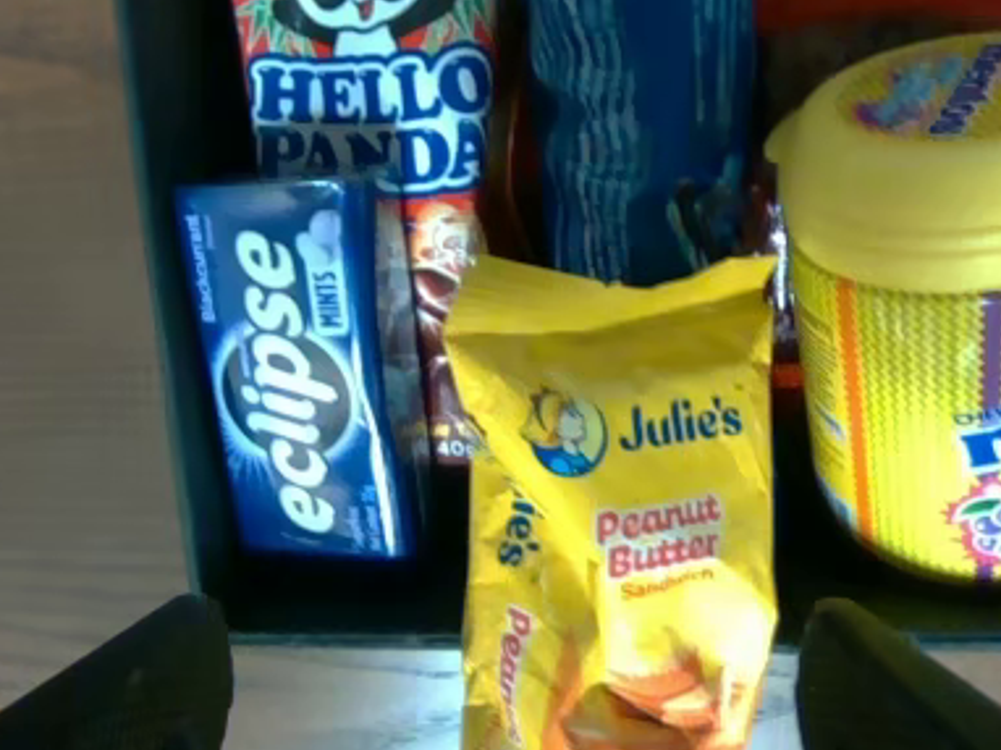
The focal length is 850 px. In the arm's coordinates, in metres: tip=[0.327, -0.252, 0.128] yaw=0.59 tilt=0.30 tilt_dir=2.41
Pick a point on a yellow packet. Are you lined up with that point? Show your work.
Yellow packet: pixel (609, 376)
Where the gripper would land: (523, 502)
Gap right in the picture ≈ 0.013 m
Gap up in the picture ≈ 0.023 m
Picture right, in the arm's axes = (cos(yaw), sin(yaw)) = (cos(0.59), sin(0.59)) = (0.831, 0.556)
Picture up, in the arm's axes = (-sin(yaw), cos(yaw)) = (-0.556, 0.831)
Move = gap right × picture right + gap up × picture up = 0.013 × (0.831, 0.556) + 0.023 × (-0.556, 0.831) = (-0.002, 0.026) m
Target = tip + move = (0.327, -0.252) + (-0.002, 0.026) = (0.325, -0.226) m
Length of the move = √((-0.002)² + 0.026²) = 0.026 m
Lined up (within 0.02 m)? 0.026 ≥ 0.02, so no
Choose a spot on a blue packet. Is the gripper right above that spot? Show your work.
Blue packet: pixel (294, 239)
Where the gripper would land: (523, 502)
Gap right in the picture ≈ -0.042 m
Gap up in the picture ≈ 0.042 m
Picture right, in the arm's axes = (cos(yaw), sin(yaw)) = (cos(0.59), sin(0.59)) = (0.831, 0.556)
Picture up, in the arm's axes = (-sin(yaw), cos(yaw)) = (-0.556, 0.831)
Move = gap right × picture right + gap up × picture up = -0.042 × (0.831, 0.556) + 0.042 × (-0.556, 0.831) = (-0.058, 0.012) m
Target = tip + move = (0.327, -0.252) + (-0.058, 0.012) = (0.269, -0.240) m
Length of the move = √((-0.058)² + 0.012²) = 0.059 m
Lined up (within 0.02 m)? 0.059 ≥ 0.02, so no
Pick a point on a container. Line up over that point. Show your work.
Container: pixel (968, 158)
Where the gripper would land: (523, 502)
Gap right in the picture ≈ 0.063 m
Gap up in the picture ≈ 0.056 m
Picture right, in the arm's axes = (cos(yaw), sin(yaw)) = (cos(0.59), sin(0.59)) = (0.831, 0.556)
Picture up, in the arm's axes = (-sin(yaw), cos(yaw)) = (-0.556, 0.831)
Move = gap right × picture right + gap up × picture up = 0.063 × (0.831, 0.556) + 0.056 × (-0.556, 0.831) = (0.021, 0.082) m
Target = tip + move = (0.327, -0.252) + (0.021, 0.082) = (0.348, -0.170) m
Length of the move = √(0.021² + 0.082²) = 0.085 m
Lined up before moving (within 0.02 m)? 0.085 ≥ 0.02, so no
